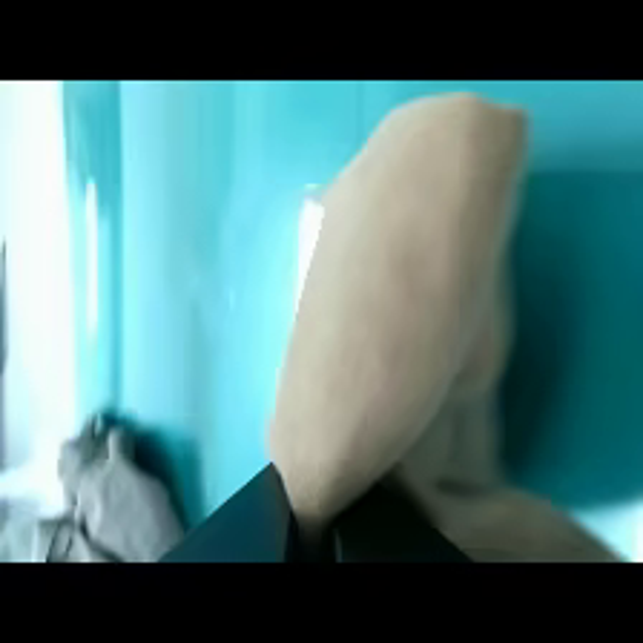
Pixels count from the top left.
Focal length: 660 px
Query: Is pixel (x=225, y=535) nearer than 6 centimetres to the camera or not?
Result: No
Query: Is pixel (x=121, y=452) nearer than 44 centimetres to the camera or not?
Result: No
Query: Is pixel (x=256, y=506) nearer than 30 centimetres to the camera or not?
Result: Yes
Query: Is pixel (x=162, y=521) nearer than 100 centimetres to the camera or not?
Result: Yes
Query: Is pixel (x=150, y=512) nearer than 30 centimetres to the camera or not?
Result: No
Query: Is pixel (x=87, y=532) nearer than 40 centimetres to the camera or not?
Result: No
